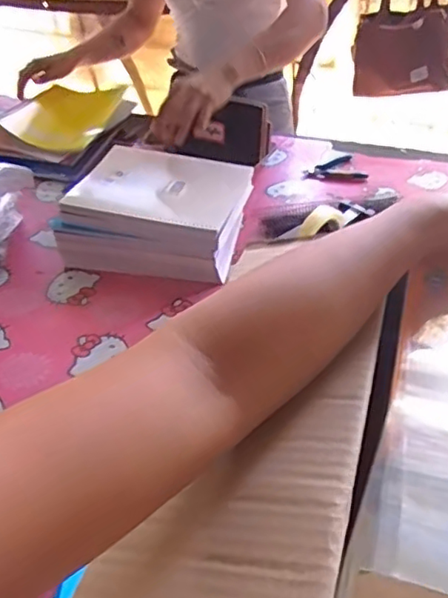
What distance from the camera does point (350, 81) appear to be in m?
1.689

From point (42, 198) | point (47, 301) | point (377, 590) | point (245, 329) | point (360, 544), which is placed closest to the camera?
point (377, 590)

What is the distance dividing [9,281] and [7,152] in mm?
372

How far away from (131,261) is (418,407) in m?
0.647

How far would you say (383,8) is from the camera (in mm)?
1575

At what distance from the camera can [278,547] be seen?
10.72 inches

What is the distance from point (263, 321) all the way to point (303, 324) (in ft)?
0.088

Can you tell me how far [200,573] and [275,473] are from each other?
0.203 feet

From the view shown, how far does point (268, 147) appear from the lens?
119.4 centimetres

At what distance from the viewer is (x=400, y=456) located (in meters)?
0.304

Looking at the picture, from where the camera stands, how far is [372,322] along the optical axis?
374mm

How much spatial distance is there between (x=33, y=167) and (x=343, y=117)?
3.352ft

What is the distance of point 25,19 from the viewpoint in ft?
6.303

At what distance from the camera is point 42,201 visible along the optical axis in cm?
110.8

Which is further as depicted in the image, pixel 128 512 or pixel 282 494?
pixel 282 494

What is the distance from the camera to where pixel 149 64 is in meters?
2.089

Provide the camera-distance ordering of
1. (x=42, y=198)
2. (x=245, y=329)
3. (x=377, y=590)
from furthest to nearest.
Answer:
1. (x=42, y=198)
2. (x=245, y=329)
3. (x=377, y=590)

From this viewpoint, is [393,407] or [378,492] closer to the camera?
[378,492]

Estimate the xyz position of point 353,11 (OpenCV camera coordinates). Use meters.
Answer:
(0.356, -0.786, 1.616)

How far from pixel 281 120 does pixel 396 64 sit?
41.9cm

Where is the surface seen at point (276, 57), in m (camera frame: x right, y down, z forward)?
(0.096, -0.434, 1.065)

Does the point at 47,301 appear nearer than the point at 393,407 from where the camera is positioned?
No

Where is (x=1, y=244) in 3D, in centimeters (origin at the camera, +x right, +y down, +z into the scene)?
(-33.8, -8.2, 90.4)
